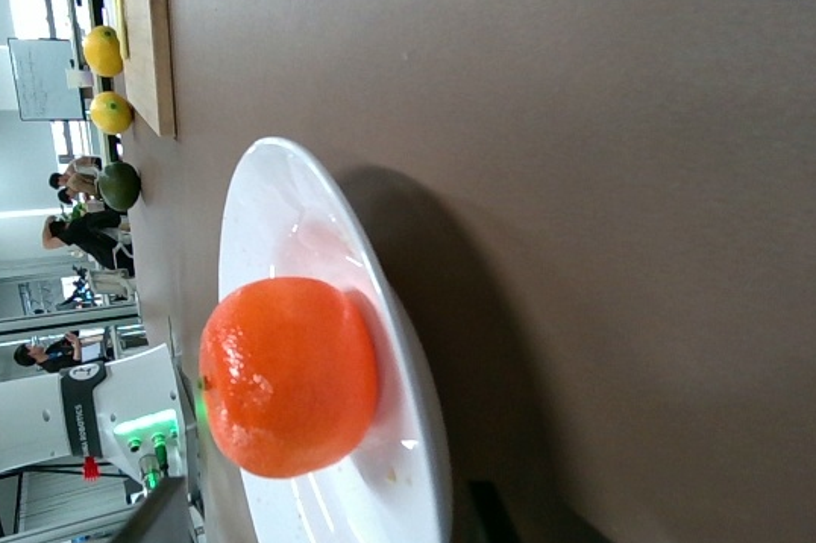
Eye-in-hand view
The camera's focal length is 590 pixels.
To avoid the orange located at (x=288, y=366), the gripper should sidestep right.
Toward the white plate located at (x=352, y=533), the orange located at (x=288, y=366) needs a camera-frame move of 2 cm right, 8 cm down and 6 cm forward.
